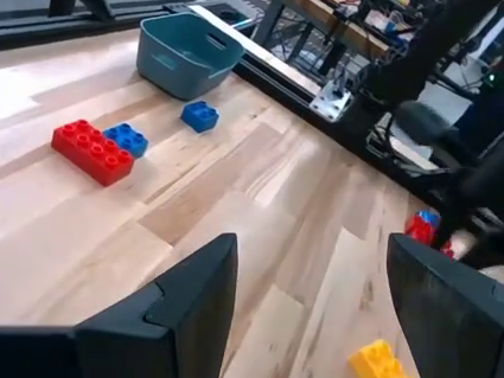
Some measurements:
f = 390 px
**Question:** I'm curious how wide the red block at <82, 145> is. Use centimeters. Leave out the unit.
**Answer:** 3.4

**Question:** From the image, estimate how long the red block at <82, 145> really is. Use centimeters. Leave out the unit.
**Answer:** 6.8

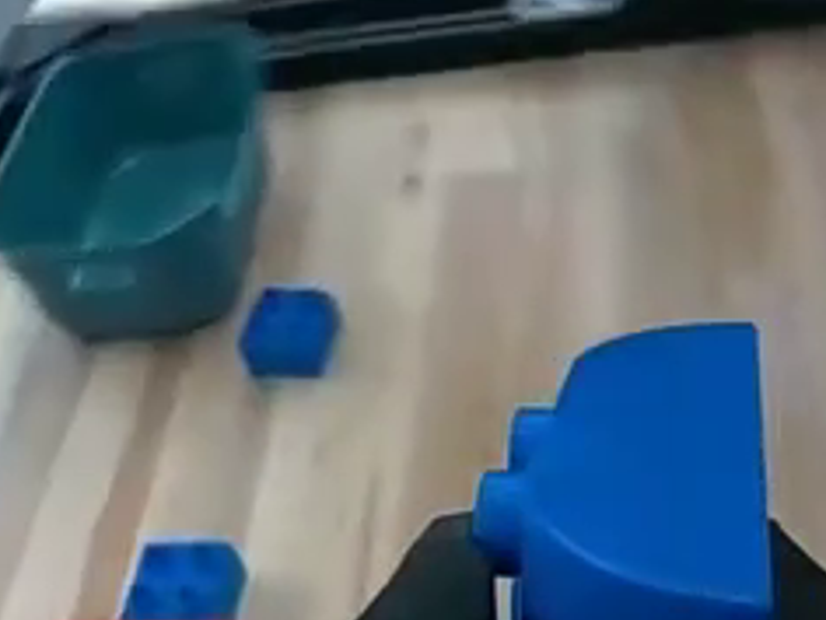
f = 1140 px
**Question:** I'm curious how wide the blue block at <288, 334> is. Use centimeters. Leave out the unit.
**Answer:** 3.6

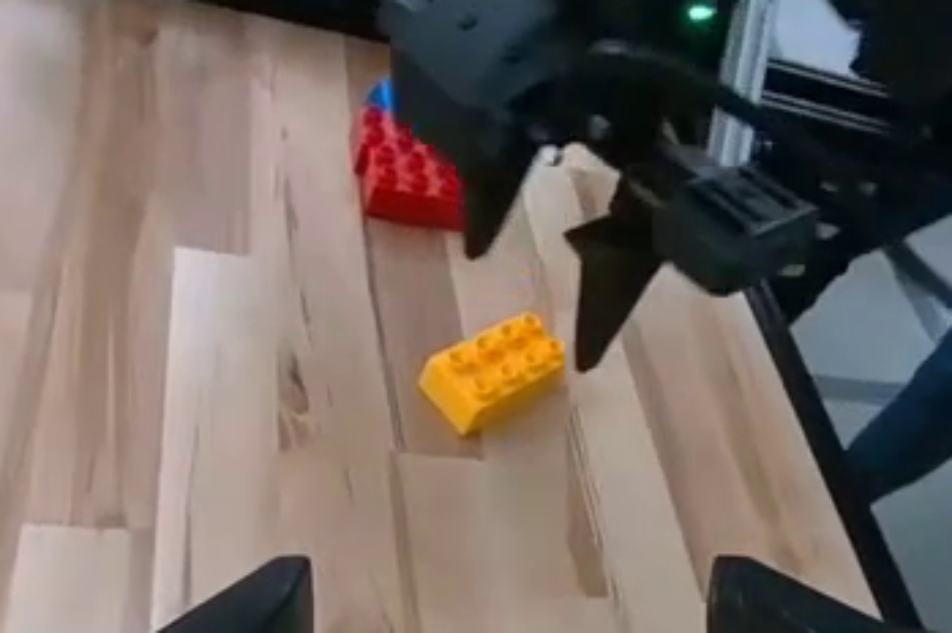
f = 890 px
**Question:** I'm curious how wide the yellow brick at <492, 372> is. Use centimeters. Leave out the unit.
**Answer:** 3.6

